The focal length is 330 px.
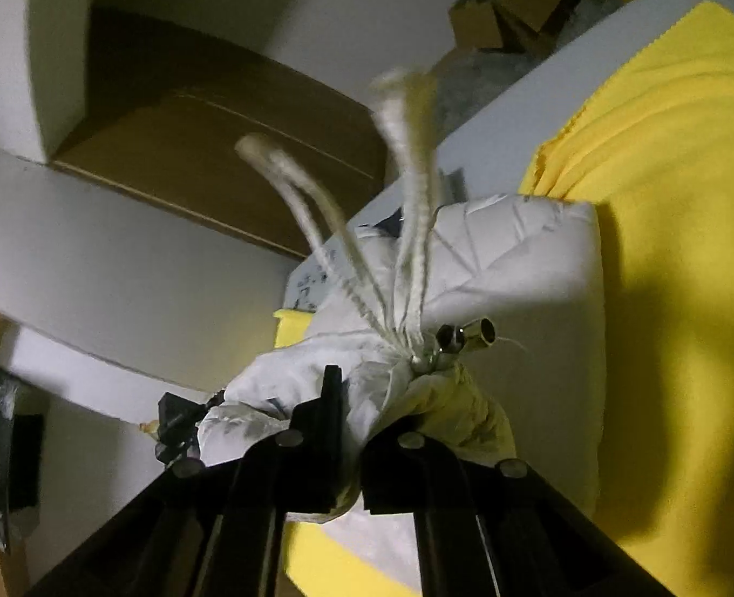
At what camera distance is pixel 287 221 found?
3.666 ft

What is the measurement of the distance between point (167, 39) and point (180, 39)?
2.91 inches

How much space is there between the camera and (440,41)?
1201 mm

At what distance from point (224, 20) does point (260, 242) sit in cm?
127.4

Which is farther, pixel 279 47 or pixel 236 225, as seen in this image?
pixel 279 47

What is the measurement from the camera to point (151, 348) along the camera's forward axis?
744 mm

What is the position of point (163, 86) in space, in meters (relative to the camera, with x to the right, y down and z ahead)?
(-0.836, -0.886, 0.977)

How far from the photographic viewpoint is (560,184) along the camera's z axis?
10.13 inches

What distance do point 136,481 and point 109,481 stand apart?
15.0 centimetres

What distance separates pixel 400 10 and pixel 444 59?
13.30 inches

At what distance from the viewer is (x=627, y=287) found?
18.7cm

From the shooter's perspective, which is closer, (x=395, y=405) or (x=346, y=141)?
(x=395, y=405)

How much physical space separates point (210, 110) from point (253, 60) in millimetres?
510

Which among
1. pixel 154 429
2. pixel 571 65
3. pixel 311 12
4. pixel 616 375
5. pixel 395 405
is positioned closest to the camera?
pixel 395 405

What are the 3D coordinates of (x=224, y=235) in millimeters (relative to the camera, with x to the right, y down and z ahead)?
(-450, -198, 969)

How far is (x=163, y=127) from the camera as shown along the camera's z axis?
94.3cm

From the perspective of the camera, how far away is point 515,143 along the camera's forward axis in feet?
1.049

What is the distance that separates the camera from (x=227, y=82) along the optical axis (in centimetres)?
116.3

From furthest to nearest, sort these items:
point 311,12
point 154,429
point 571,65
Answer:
point 311,12, point 154,429, point 571,65

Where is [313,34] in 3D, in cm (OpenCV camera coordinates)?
(-23.7, -129.3, 122.9)

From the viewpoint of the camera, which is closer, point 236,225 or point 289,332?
point 289,332

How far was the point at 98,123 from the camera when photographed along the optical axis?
0.786 m

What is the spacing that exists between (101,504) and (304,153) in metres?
1.896
